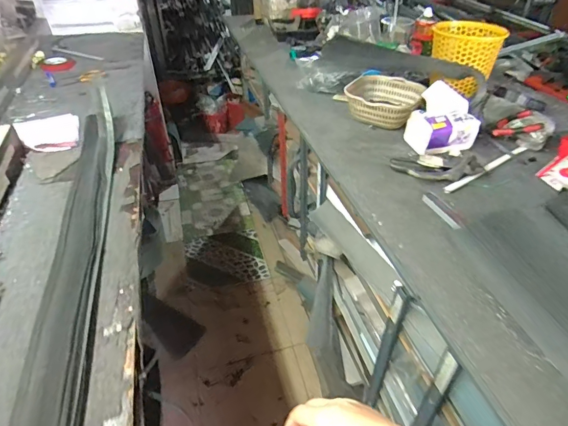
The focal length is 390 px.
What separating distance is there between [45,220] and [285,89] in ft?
2.548

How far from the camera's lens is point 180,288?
2.077m

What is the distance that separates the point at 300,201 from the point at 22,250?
85.7 centimetres

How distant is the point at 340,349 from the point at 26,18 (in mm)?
2328

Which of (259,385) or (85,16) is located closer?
(259,385)

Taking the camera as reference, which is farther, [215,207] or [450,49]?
[215,207]

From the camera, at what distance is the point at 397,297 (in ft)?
2.478

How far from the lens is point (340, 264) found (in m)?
1.203

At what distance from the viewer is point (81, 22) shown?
2.310m

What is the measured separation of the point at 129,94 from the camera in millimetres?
1519

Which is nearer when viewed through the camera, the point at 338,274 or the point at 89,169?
the point at 89,169

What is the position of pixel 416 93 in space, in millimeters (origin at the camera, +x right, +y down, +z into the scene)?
(388, -349, 1116)

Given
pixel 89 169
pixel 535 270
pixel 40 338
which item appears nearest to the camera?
pixel 535 270

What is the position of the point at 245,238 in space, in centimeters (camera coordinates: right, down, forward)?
(-23.8, 16.2, 247.9)

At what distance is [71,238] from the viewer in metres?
0.850

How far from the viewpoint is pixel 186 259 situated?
232.6 cm

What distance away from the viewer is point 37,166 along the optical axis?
3.680ft

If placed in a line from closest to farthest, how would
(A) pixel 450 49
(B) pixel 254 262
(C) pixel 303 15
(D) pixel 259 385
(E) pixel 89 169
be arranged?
1. (E) pixel 89 169
2. (A) pixel 450 49
3. (D) pixel 259 385
4. (C) pixel 303 15
5. (B) pixel 254 262

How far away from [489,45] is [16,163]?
136.6 cm

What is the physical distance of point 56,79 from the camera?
170.9 cm

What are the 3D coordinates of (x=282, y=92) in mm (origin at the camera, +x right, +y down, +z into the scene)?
(-3, -392, 1267)

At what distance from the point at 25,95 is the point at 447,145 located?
5.189ft

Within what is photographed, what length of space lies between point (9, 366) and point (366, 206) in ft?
2.142
